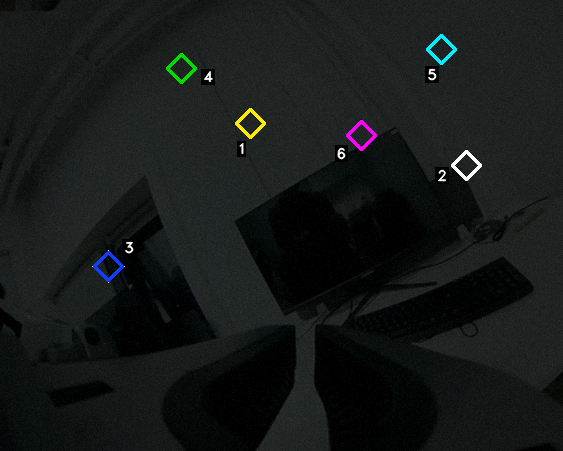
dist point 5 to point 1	0.971 meters
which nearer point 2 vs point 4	point 2
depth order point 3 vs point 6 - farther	point 3
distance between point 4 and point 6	1.182 meters
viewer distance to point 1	0.977 meters
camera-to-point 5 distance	0.615 meters
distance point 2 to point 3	2.350 meters
